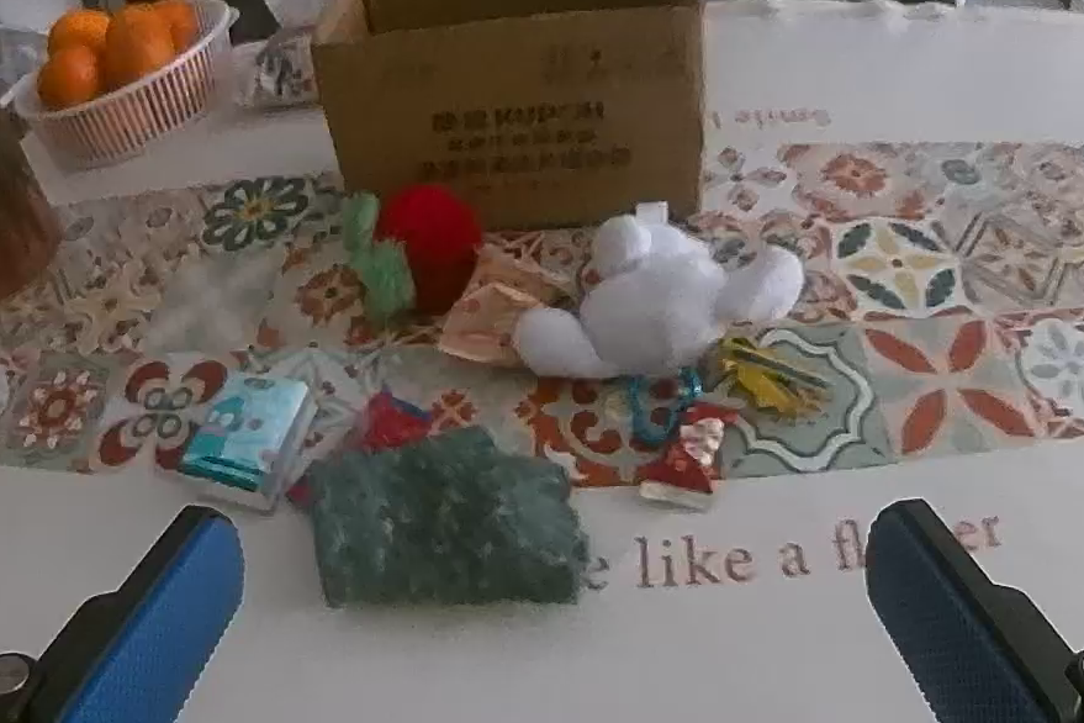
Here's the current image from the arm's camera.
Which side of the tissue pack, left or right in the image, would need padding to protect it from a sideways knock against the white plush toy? Right.
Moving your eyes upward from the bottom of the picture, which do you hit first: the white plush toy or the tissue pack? The tissue pack.
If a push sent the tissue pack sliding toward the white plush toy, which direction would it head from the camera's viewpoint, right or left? Right.
